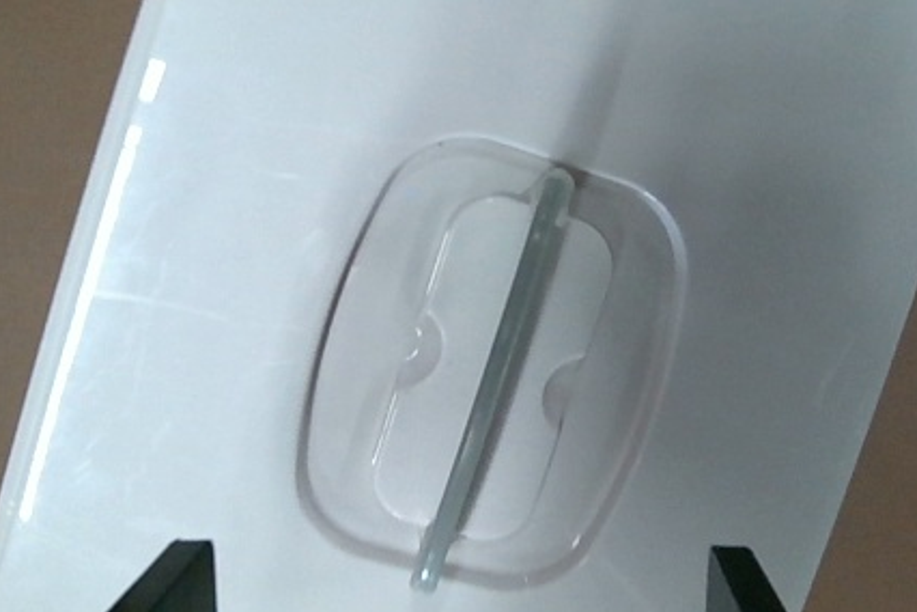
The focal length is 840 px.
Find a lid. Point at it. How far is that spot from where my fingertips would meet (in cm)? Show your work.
Where the fingertips would meet: at (464, 564), depth ≈ 16.4 cm
Lid: at (250, 110), depth ≈ 22.6 cm
Ahead = object depth - fingertip depth = 22.6 - 16.4 = 6.2 cm
Right of the fingertips ≈ -6.2 cm
Down from the fingertips ≈ -10.0 cm
Total distance = √(ahead² + right² + down²) = √(6.2² + (-6.2)² + (-10.0)²) = 13.3 cm
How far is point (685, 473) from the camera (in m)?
0.26
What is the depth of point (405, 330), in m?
0.24
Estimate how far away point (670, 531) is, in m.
0.26
